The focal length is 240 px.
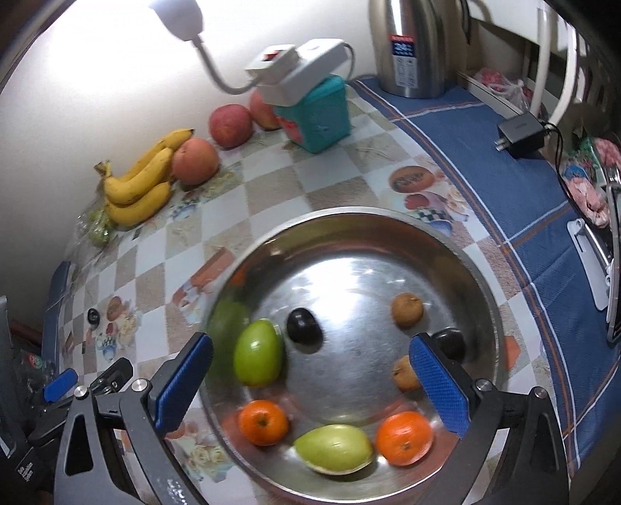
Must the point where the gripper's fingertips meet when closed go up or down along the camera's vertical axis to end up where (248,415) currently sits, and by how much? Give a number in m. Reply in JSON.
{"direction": "down", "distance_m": 0.074}

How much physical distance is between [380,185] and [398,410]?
8.40 inches

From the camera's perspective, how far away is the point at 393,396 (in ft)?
0.509

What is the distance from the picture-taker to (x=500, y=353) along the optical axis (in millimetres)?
116

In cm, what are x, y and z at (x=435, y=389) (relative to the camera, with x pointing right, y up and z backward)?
(5.0, -4.9, -7.6)

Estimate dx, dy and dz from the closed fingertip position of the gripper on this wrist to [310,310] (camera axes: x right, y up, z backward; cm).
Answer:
(0.0, -0.1, -7.3)

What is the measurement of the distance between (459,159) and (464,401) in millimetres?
274

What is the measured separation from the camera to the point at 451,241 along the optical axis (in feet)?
0.517

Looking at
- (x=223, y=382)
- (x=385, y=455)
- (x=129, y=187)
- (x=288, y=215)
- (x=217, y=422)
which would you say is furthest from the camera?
(x=129, y=187)

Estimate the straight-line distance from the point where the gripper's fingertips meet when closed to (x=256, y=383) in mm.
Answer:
72

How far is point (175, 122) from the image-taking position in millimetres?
331

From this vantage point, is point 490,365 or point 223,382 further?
point 223,382

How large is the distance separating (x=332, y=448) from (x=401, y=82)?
471 millimetres

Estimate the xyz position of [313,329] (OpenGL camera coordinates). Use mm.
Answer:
(3, -47, -176)

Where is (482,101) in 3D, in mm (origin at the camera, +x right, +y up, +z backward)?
(313, 299, -264)

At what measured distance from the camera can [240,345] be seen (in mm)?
172

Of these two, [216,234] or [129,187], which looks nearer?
[216,234]

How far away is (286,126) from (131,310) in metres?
0.326

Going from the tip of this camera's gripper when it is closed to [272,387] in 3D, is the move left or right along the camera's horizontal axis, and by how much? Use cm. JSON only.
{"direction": "left", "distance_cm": 3.2}

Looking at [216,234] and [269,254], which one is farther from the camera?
[216,234]

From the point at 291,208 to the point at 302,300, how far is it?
103 millimetres

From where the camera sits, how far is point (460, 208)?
199 mm

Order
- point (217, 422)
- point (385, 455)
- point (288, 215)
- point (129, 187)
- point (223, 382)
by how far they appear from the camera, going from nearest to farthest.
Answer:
1. point (385, 455)
2. point (217, 422)
3. point (223, 382)
4. point (288, 215)
5. point (129, 187)

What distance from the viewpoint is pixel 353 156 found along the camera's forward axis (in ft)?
0.864

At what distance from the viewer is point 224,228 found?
265mm

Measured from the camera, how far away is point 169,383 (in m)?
0.066

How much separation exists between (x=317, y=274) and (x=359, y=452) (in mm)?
150
